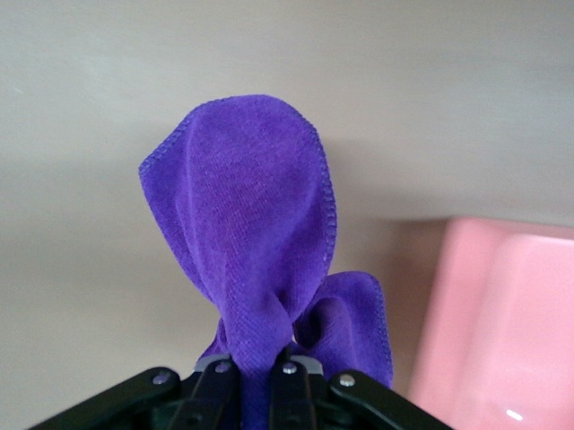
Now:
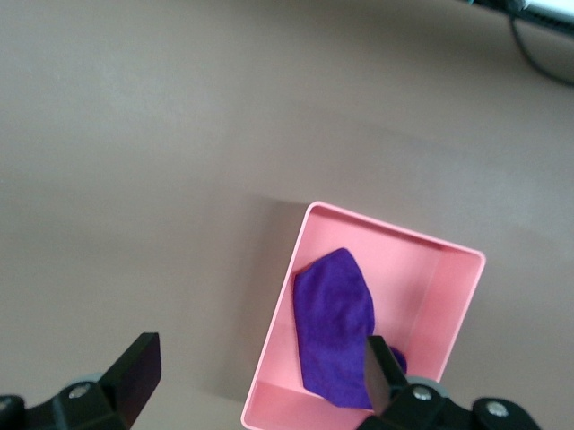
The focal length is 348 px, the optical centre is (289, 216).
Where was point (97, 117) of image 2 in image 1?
[95, 143]
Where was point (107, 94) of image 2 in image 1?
[102, 102]
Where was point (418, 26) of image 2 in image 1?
out of view
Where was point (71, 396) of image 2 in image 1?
on the gripper
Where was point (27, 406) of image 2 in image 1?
on the gripper
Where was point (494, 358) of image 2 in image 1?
out of view
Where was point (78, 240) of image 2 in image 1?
[114, 330]
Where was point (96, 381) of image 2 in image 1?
on the gripper
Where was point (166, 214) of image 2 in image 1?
hidden
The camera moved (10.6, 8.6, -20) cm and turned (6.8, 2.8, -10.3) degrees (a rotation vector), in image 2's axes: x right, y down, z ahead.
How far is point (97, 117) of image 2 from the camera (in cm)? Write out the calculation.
Same point in image 1: (95, 143)
Lens distortion: small
Without the rotation = (95, 143) rotated by (-6.8, -2.8, 10.3) degrees = (90, 149)
Disparity in y = 149 - 117 = 32 px
Pixels from centre = 149 - 216 = -67 px
Depth = (focal length × move down - pixels from centre × move ahead) / disparity = (348 × 8.6 - (-67) × (-20)) / 32 = (2992.8 - 1340) / 32 = 1652.8 / 32 = 51.6 cm
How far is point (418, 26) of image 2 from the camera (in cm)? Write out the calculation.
Same point in image 1: out of view, so can't triangulate
Depth by eye ≈ 50.8 cm
